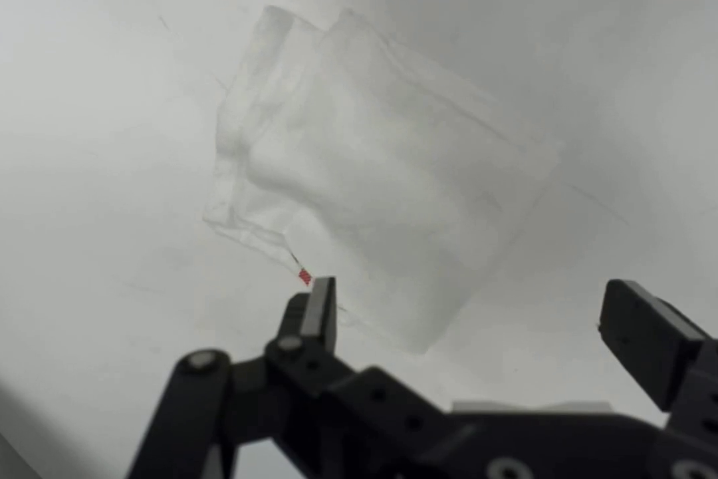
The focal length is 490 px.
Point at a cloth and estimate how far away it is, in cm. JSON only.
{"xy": [379, 181], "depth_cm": 29.8}
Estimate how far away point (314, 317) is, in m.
0.131
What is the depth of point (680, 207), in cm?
27.8
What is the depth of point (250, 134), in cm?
29.4
